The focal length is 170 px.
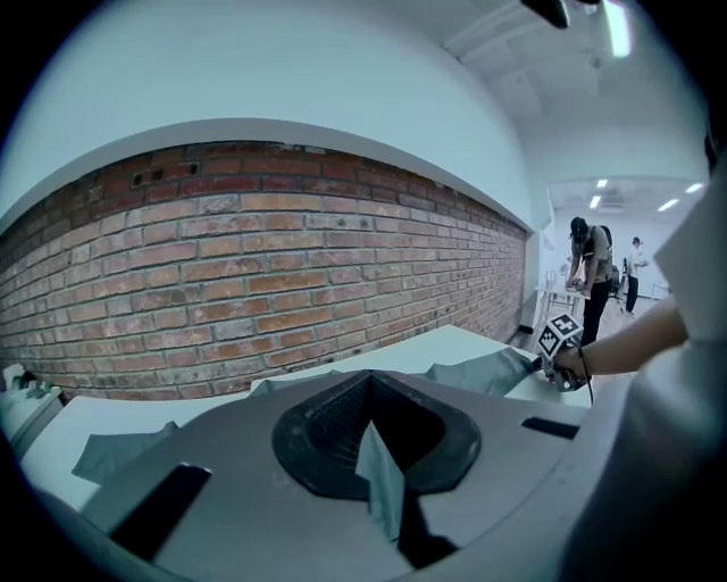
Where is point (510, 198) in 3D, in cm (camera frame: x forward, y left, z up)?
(101.2, -111.6, 70.8)

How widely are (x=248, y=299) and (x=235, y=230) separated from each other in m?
0.195

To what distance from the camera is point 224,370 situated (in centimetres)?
39.6

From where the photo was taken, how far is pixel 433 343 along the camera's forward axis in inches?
23.31

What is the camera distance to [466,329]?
1039 millimetres

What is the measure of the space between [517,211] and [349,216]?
1.529m

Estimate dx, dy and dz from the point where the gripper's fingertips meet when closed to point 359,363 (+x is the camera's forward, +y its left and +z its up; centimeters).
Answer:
(39.4, 3.3, -17.6)

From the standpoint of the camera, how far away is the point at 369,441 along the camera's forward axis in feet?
0.777

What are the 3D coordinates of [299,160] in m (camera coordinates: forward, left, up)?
(0.436, 0.210, 0.396)

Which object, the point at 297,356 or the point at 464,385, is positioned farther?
the point at 297,356

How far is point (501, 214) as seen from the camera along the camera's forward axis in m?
1.115

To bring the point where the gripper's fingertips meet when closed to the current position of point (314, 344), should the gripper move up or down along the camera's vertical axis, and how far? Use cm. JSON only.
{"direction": "down", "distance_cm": 13.2}

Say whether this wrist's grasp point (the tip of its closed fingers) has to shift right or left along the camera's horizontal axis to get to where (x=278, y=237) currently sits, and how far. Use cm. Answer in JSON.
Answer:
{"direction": "left", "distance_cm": 26.1}

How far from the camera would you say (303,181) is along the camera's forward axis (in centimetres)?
45.6

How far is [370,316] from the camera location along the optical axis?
25.04 inches

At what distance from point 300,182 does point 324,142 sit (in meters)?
0.138

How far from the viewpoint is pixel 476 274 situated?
1030 mm

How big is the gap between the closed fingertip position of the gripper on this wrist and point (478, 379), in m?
0.425

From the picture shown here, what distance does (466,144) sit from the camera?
2.131ft

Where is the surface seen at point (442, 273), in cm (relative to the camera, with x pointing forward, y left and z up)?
(82.8, -38.0, 7.9)

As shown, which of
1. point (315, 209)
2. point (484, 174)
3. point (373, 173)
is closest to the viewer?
point (315, 209)

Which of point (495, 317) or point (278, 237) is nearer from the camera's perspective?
point (278, 237)

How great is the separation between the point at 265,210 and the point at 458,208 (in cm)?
94.7

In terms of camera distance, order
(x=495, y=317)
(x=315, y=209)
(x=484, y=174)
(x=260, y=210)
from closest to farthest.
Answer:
(x=260, y=210), (x=315, y=209), (x=484, y=174), (x=495, y=317)

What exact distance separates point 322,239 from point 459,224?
0.785m

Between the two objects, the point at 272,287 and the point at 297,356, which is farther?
the point at 297,356

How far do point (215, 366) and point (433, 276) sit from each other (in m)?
0.916
